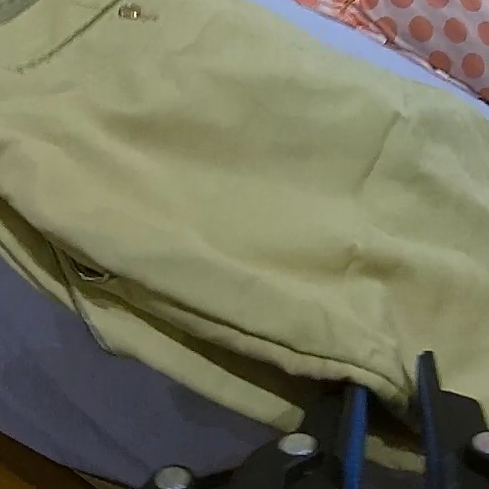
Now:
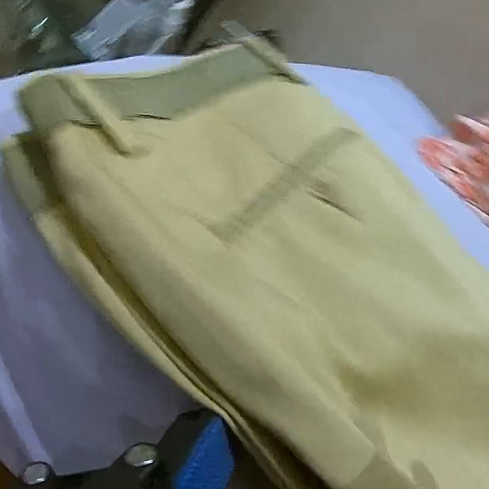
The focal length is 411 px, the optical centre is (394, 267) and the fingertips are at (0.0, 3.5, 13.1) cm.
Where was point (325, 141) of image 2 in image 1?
out of view
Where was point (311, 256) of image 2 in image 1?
[108, 51]
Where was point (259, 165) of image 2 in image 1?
[75, 17]
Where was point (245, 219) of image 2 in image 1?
[50, 53]
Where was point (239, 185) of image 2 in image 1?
[56, 36]
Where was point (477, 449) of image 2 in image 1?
[320, 192]
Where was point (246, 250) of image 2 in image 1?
[42, 72]
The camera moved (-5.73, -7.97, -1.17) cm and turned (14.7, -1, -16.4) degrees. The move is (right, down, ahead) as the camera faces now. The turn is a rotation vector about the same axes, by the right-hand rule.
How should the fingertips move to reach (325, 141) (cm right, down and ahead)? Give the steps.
In image 1: out of view, so can't triangulate
Depth ≈ 20.5 cm
Right of the camera ≈ -3.6 cm
Down from the camera ≈ -6.6 cm
Offset = (right, down, depth) - fingertips = (-3.6, -6.6, 20.5) - (0.0, 3.5, 13.1) = (-3.6, -10.1, 7.4) cm
Is that point where the fingertips would close? no
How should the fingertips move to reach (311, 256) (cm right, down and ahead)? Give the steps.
In image 1: (108, 51)
Lens distortion: too large to triangulate
Depth ≈ 15.8 cm
Right of the camera = (x - centre x) · depth / focal length = (311 - 394) · 15.8 / 411 = -3.2 cm
Down from the camera = (y - centre y) · depth / focal length = (256 - 267) · 15.8 / 411 = -0.4 cm
Offset = (right, down, depth) - fingertips = (-3.2, -0.4, 15.8) - (0.0, 3.5, 13.1) = (-3.2, -3.9, 2.7) cm
Is that point where the fingertips would close? no
